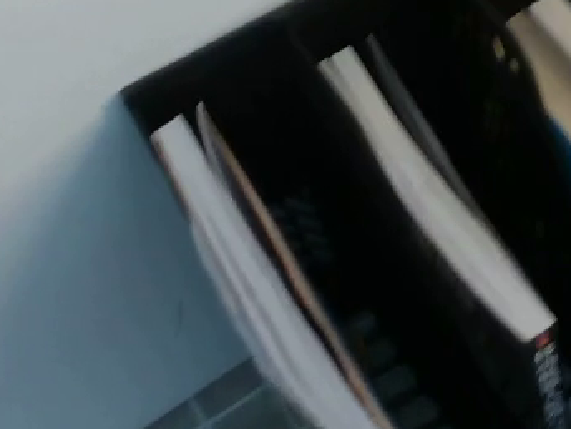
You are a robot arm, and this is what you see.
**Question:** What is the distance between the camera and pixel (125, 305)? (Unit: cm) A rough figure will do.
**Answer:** approx. 61cm

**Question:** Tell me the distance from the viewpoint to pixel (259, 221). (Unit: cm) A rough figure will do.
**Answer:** approx. 45cm

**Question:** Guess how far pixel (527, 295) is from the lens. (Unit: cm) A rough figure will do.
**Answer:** approx. 39cm

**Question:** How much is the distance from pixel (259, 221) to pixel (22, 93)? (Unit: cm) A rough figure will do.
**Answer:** approx. 13cm

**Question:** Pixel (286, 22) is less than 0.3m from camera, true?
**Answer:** no

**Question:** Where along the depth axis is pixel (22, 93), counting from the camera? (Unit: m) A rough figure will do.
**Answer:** approx. 0.47m

